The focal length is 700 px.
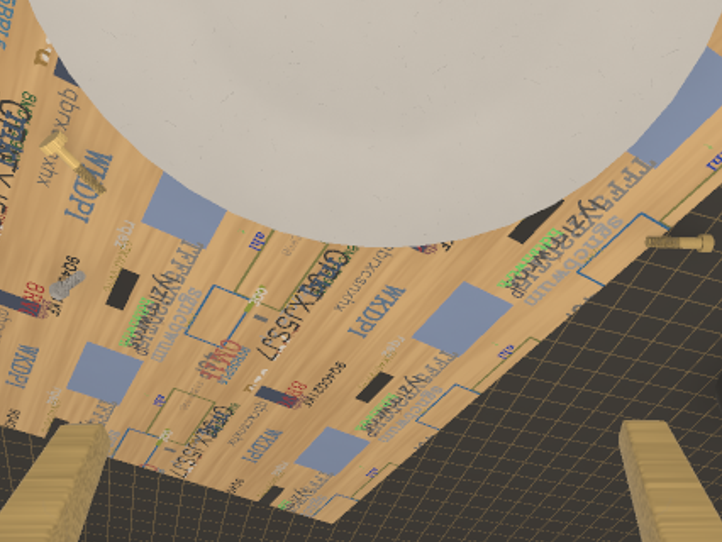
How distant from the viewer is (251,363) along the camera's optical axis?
44.0 centimetres

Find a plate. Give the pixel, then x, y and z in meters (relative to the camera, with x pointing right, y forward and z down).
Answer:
[378,39], at (0.008, 0.289, -0.094)

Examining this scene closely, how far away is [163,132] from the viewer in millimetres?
316

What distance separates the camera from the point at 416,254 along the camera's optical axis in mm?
371

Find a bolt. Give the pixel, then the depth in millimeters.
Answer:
[70,160], 335 millimeters

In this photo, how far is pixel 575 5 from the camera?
0.273m

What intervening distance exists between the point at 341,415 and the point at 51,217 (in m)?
0.217

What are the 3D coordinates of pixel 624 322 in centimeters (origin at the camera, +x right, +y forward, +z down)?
(15.4, 39.8, 3.0)

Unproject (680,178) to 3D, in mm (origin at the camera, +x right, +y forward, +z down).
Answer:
(154, 328, -44)

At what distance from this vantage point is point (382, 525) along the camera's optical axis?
577mm

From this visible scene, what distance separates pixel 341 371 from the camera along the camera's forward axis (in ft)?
1.446

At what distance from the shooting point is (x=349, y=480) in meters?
0.528

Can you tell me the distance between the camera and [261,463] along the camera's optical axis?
20.38 inches
